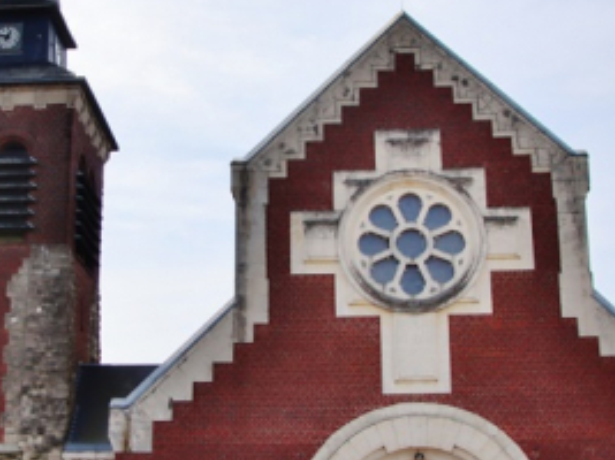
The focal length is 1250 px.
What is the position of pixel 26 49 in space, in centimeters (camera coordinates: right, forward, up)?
(-701, 3109, 450)

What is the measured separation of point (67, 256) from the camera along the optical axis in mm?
28719

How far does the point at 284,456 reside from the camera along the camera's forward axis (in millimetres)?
20475

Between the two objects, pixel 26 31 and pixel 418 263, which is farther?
pixel 26 31

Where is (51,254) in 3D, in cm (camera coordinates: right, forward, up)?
(-588, 2869, -56)

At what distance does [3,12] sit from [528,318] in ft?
54.8

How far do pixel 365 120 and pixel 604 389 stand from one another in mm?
6161

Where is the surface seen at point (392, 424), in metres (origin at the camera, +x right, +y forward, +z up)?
(1.39, 20.56, -3.18)

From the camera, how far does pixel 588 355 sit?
20850mm

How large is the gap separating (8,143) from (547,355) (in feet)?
48.4

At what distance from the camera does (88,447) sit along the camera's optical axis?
89.8 ft

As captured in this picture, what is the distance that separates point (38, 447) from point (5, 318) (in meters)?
3.06

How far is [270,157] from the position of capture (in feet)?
72.4

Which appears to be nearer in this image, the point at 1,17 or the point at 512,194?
the point at 512,194

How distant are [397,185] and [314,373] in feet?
12.0

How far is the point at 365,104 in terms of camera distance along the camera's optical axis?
22296 millimetres

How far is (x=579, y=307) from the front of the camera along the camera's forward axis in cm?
2115

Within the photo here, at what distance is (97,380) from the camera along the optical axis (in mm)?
29512

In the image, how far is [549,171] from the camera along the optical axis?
2202 centimetres

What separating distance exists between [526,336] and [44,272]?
1227 cm

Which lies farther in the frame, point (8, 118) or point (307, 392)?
point (8, 118)
